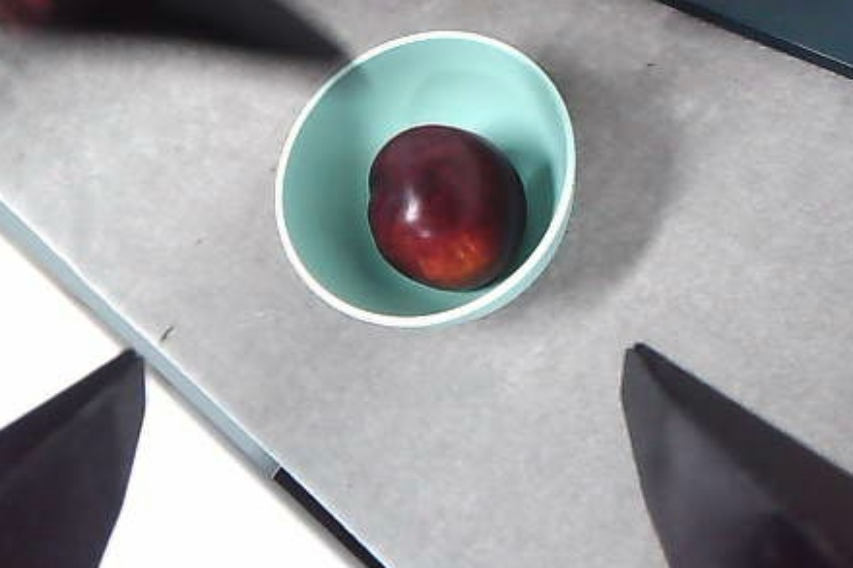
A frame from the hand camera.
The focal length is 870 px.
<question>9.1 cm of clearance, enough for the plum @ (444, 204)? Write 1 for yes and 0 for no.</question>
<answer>1</answer>
